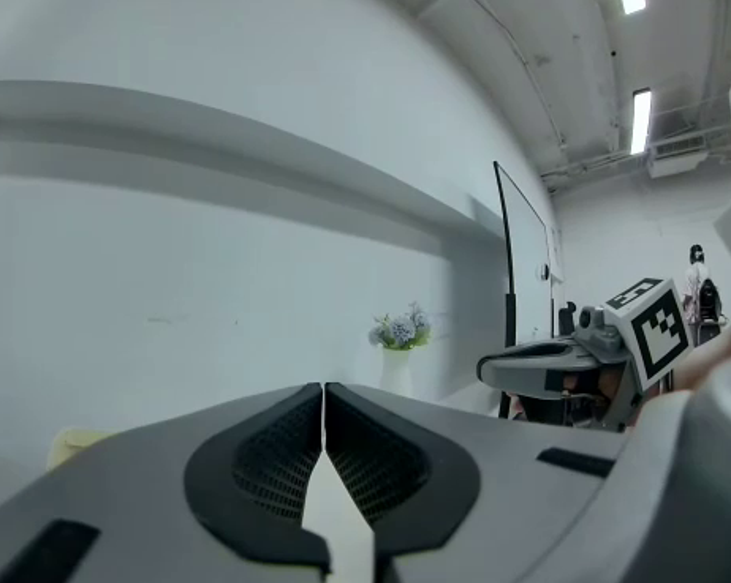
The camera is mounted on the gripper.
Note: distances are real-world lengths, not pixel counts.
Measured point to point, point <401, 285> and point <477, 174> are 83 centimeters apart.
The distance from the camera to point <477, 174> is 121 centimeters.
Point <394, 67> has a depth from the camera of 80 centimeters.
In the real scene, point <253, 133> and point <394, 67> are separated by 83 centimeters, point to point.
The depth at point <402, 367> is 60 centimeters.
The z-distance from the camera to point <477, 103> is 153 centimeters.
From the viewpoint, point <401, 285> is farther than point <253, 133> by approximately 50 centimeters.
